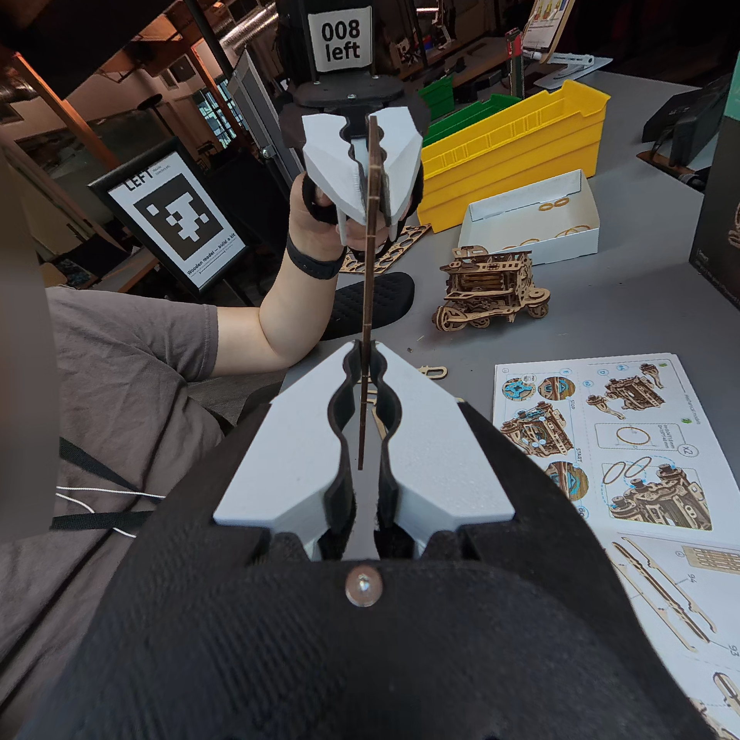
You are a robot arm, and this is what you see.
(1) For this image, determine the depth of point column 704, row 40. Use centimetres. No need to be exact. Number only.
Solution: 244
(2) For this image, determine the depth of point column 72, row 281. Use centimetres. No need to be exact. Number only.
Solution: 282
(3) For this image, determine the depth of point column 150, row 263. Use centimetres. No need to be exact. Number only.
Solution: 205
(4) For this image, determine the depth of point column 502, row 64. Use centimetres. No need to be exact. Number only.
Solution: 140
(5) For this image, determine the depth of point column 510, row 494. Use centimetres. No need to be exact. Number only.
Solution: 7
